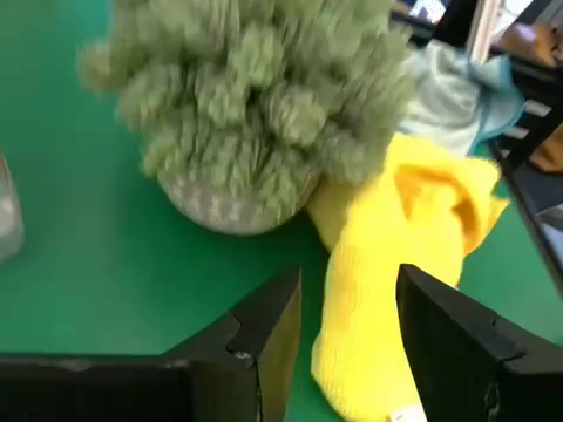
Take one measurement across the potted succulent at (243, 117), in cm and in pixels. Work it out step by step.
True size ~ 10.8 cm
Edges: (120, 117), (400, 117)
Size in pixels = 400 - 120 = 280 px
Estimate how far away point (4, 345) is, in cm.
14.8
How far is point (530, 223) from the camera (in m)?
0.318
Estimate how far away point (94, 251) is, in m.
0.185
